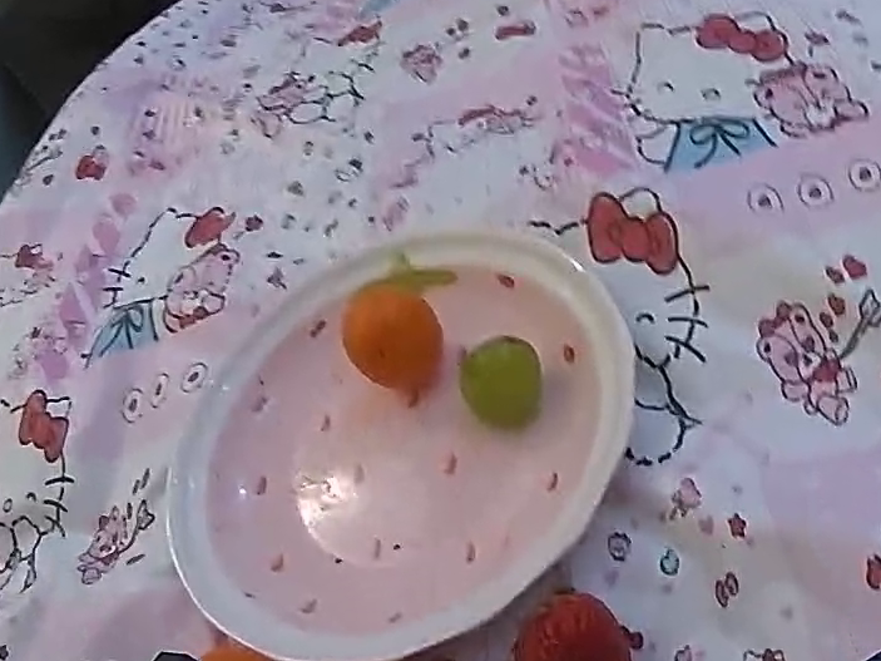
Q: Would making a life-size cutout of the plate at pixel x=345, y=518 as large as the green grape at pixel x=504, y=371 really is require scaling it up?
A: no
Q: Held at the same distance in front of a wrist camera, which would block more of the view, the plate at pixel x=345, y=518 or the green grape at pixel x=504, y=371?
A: the plate
